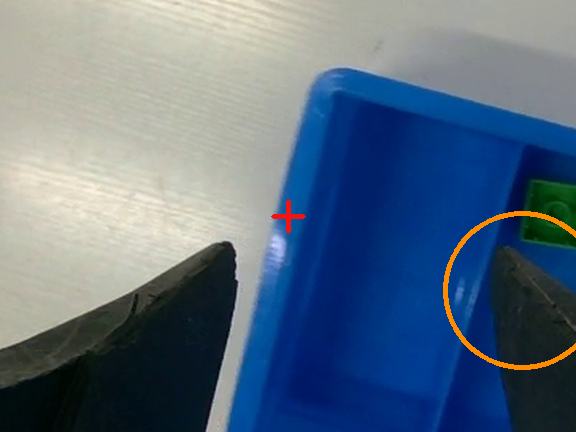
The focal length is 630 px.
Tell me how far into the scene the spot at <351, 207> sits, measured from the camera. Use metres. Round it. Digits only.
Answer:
0.34
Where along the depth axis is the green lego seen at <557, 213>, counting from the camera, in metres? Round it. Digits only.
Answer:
0.30
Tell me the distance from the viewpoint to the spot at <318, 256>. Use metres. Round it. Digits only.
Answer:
0.34
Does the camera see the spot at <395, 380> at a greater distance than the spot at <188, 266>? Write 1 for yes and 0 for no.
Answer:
1
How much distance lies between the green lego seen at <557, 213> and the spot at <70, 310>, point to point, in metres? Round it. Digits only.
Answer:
0.28
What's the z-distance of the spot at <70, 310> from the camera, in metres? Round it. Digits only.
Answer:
0.39
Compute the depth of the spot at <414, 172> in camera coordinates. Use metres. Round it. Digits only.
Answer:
0.33
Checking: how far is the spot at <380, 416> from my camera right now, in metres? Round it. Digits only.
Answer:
0.35
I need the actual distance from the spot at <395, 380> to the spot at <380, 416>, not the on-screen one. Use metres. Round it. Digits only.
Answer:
0.02
